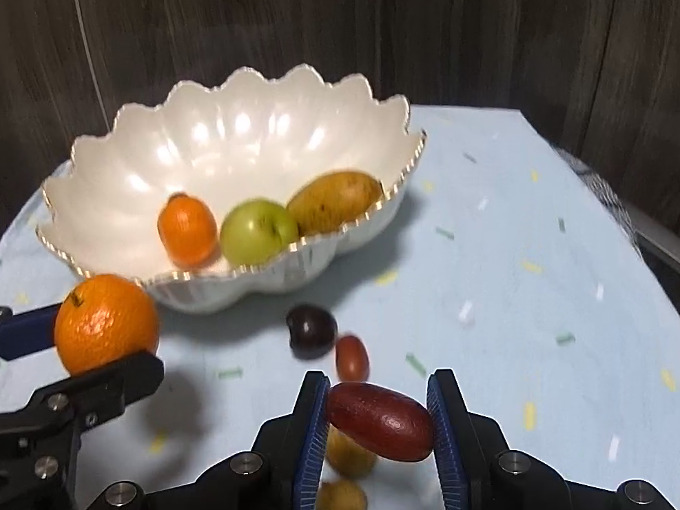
If an object sitting exactly at the photo's centre swapped places with the bowl at pixel (x=234, y=142), which way would that object move, left or right?

left

Suppose a half-photo thumbnail must exclude the part of the bowl at pixel (x=234, y=142). Which half, left or right, should it show?

right

